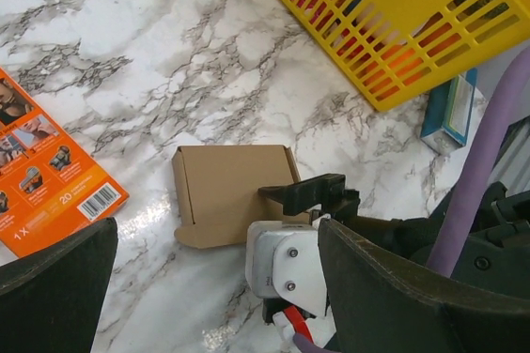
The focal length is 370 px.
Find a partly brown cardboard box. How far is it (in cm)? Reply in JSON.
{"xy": [220, 179], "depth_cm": 37.4}
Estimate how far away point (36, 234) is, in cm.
29.5
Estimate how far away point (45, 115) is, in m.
0.331
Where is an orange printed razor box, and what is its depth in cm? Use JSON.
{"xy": [0, 154], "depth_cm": 30.5}
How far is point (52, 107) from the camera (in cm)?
36.1
